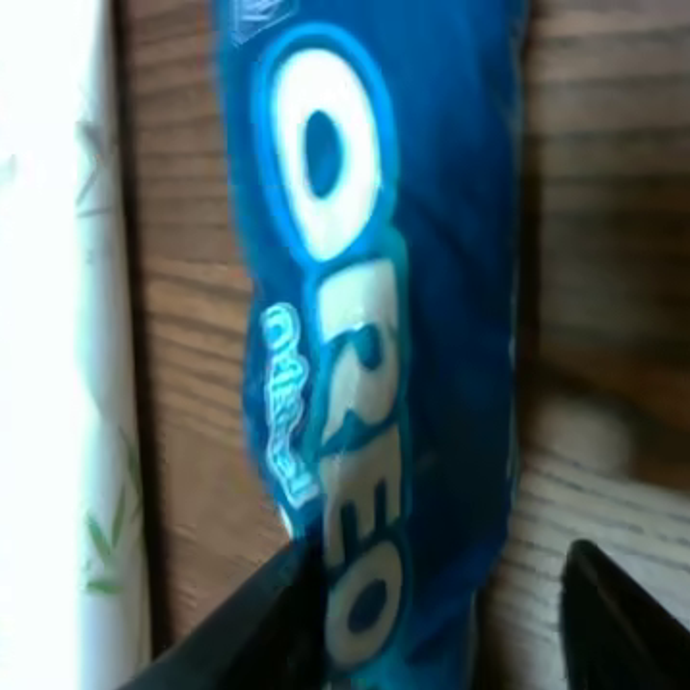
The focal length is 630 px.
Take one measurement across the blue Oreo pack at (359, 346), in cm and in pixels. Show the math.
Real size ≈ 4.3 cm
Edges: (247, 346), (513, 346)
Size in pixels = 513 − 247 = 266 px
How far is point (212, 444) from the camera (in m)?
0.154
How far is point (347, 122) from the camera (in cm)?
8.5
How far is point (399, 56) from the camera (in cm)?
8.5
